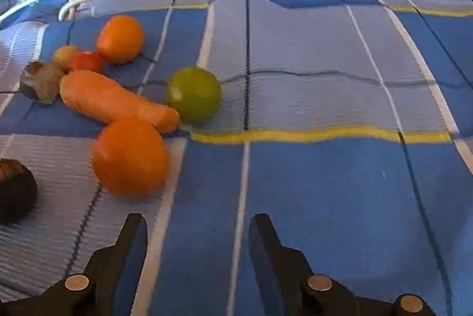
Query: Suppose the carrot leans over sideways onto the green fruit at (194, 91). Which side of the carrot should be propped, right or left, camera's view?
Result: right
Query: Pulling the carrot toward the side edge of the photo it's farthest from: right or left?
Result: right
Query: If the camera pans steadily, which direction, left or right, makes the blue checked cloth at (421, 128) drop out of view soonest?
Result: left
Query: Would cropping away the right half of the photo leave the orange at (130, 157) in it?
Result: yes
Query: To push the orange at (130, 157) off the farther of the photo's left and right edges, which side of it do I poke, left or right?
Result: left
